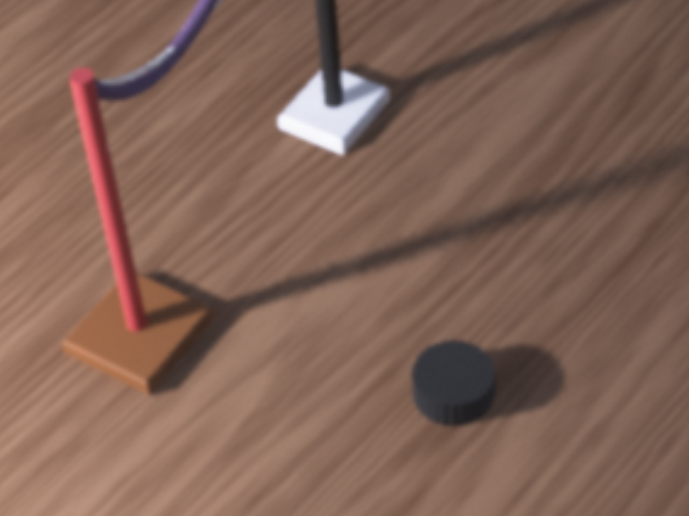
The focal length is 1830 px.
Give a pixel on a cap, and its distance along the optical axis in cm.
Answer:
(454, 383), 123.3 cm

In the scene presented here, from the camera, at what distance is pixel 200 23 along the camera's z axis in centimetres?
120.5

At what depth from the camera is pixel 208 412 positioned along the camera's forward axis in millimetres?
1259

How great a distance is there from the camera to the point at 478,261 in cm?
133.6

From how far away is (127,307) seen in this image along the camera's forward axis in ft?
4.172

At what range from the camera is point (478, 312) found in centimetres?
130.4

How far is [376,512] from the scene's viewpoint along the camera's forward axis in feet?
3.927

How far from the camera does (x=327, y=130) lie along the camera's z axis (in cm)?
141.4
